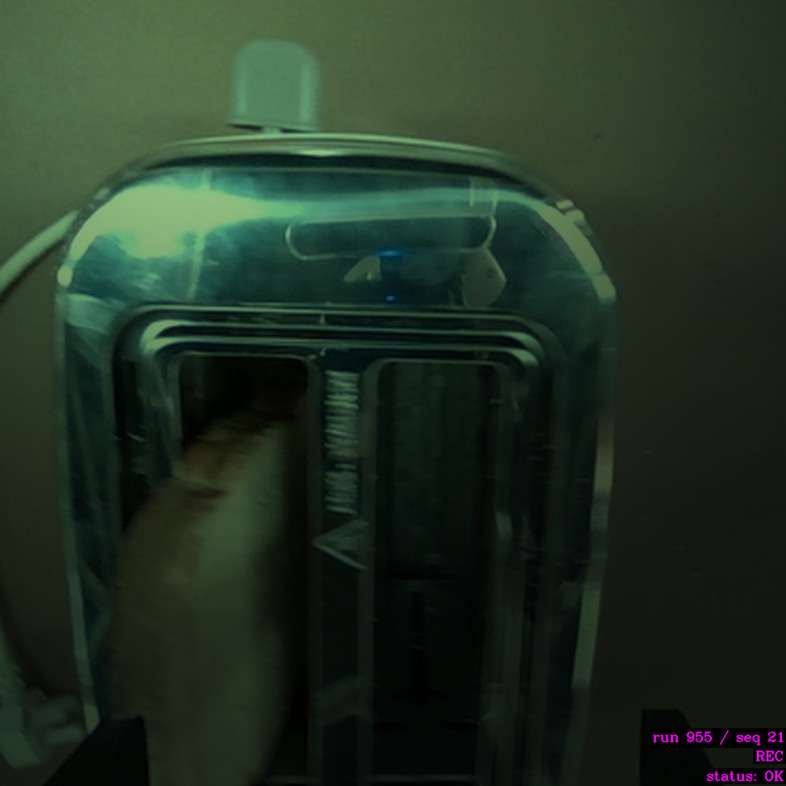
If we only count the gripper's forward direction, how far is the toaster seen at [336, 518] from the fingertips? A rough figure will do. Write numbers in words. seven centimetres
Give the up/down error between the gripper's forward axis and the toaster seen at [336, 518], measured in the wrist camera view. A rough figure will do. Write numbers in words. up: three centimetres
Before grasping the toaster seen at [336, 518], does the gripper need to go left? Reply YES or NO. YES
